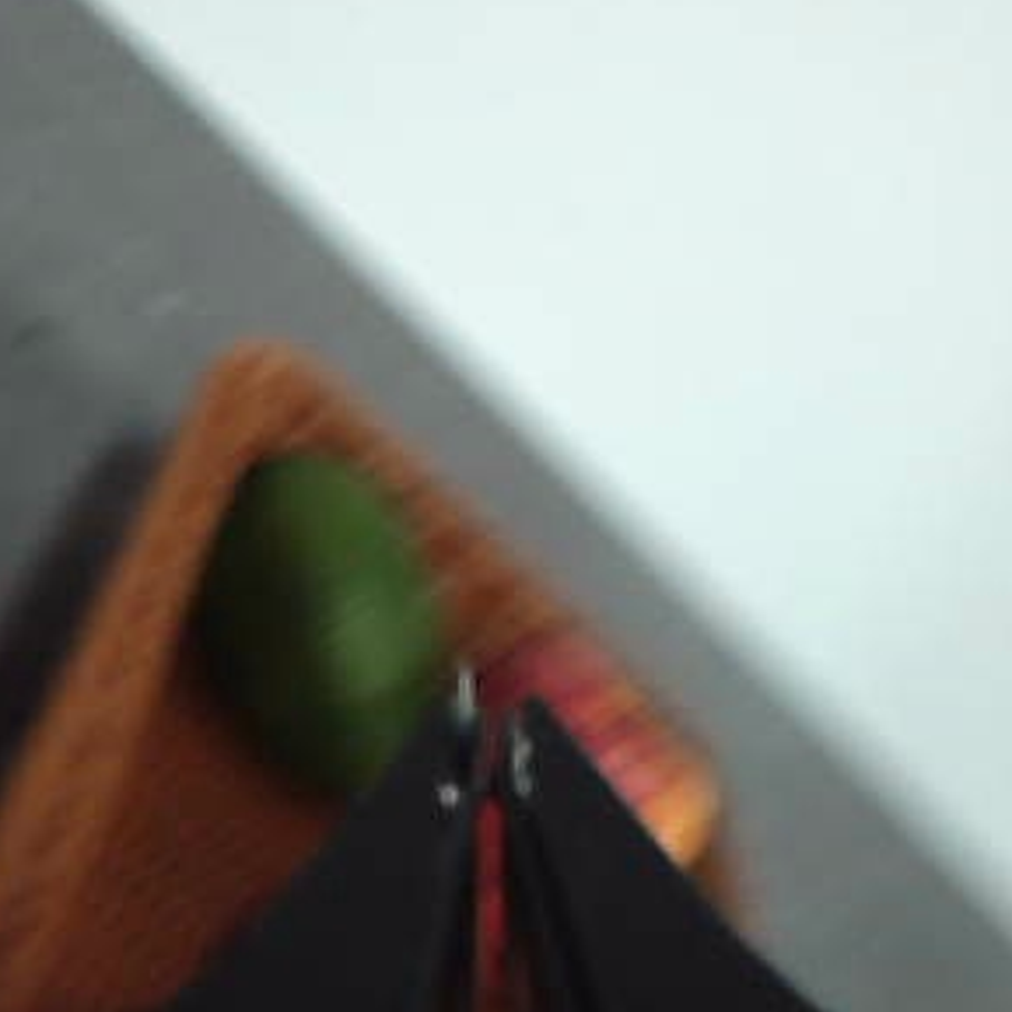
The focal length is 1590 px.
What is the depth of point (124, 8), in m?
0.712
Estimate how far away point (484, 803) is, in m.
0.116
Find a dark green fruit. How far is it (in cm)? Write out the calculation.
Location: (313, 607)
Opposite edges: (221, 687), (415, 555)
Apparent size = √((415 − 221)² + (687 − 555)²) = 235 px
Physical size ≈ 5.8 cm
Depth = focal length × physical size / apparent size = 1590 × 5.8 / 235 = 39.2 cm
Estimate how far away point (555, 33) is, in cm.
70.7
